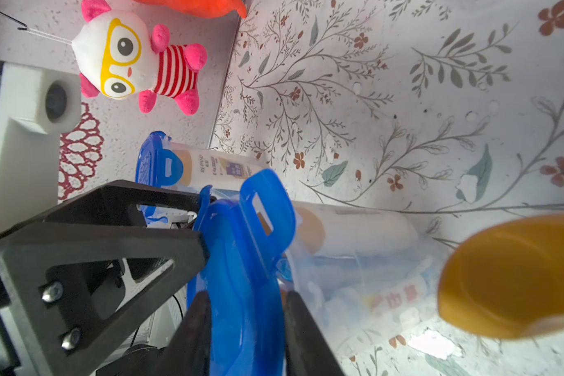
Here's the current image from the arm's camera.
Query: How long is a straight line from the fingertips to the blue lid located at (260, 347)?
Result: 11 mm
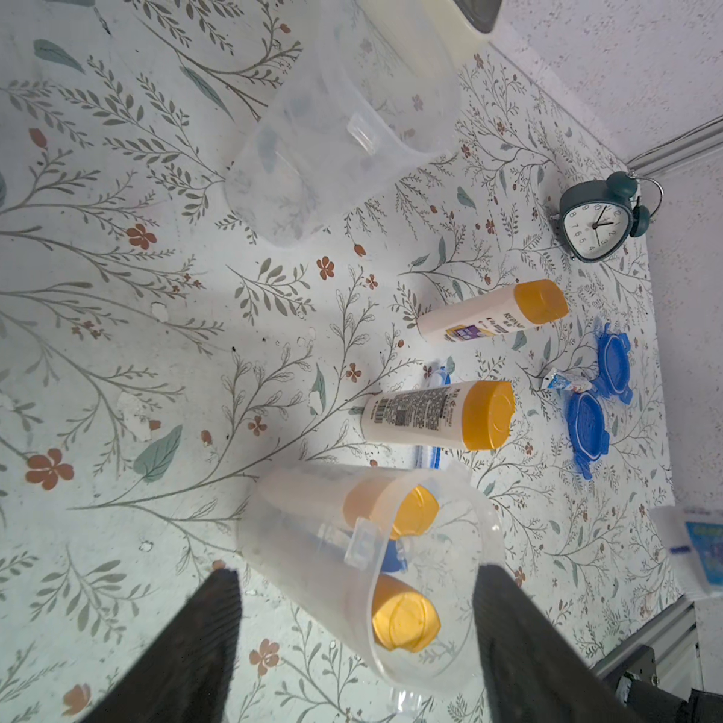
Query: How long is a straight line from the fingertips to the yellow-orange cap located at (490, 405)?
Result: 153 mm
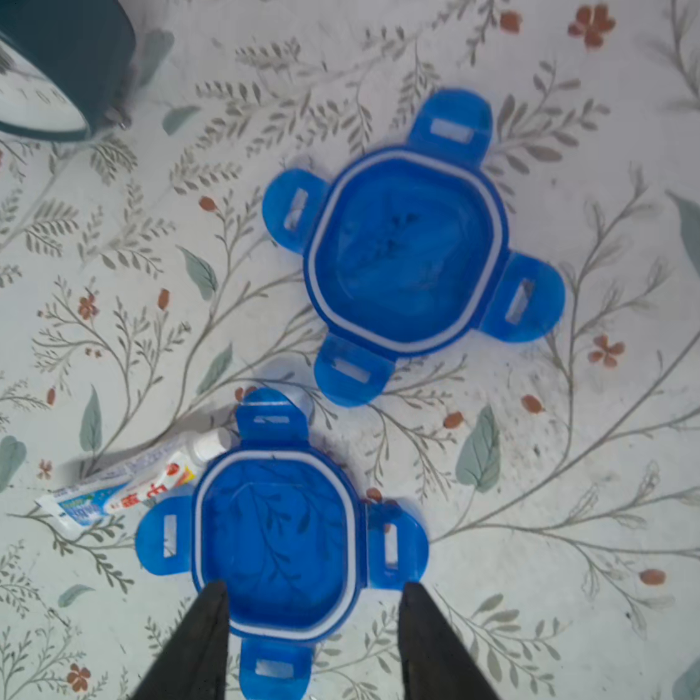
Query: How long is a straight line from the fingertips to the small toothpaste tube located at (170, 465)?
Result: 121 mm
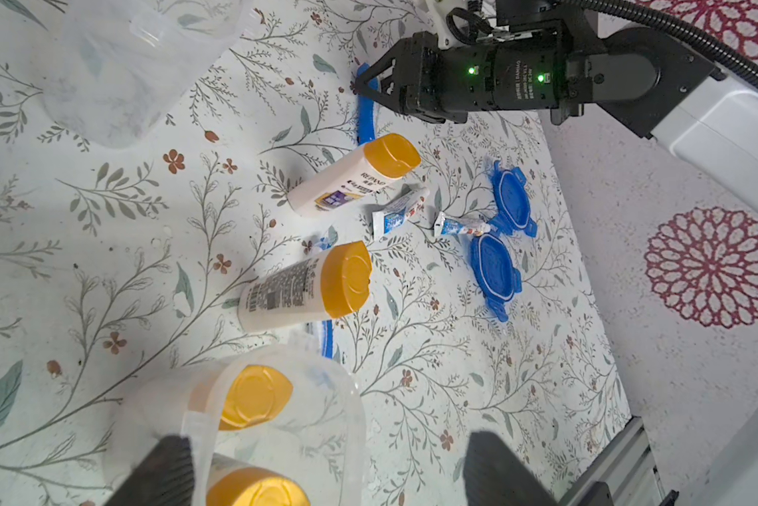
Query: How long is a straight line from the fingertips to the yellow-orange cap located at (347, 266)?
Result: 159 mm
